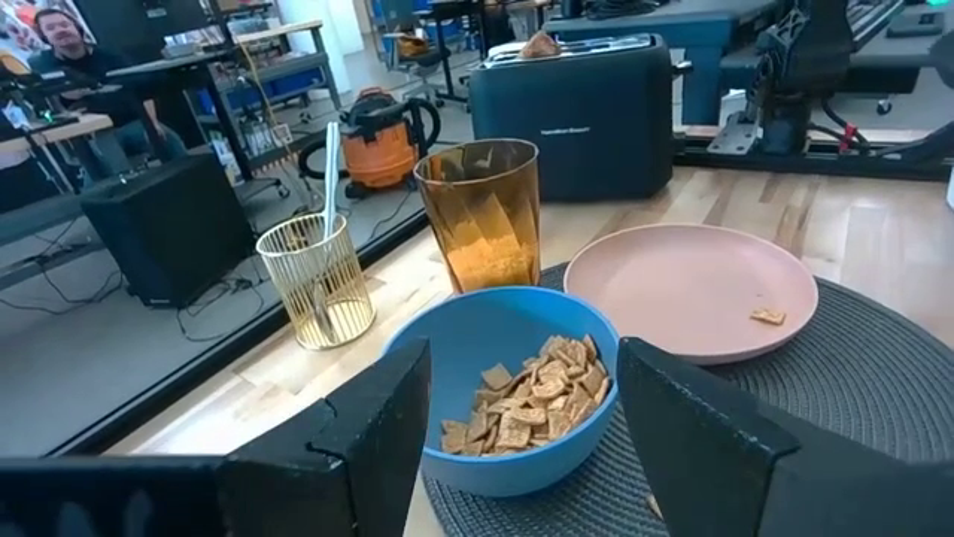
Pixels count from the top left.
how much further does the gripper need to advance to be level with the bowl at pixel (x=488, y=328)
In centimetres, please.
About 22.7 centimetres
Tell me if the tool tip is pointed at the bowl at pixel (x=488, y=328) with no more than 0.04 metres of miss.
No
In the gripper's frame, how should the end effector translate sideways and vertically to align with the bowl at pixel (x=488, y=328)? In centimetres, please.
0.6 centimetres to the left; 10.6 centimetres down
